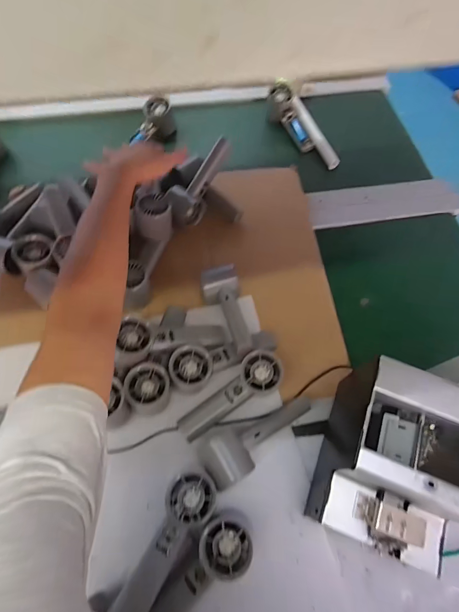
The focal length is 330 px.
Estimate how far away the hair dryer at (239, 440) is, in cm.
43.7
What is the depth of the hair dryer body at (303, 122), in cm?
71.6
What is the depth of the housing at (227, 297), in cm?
50.1
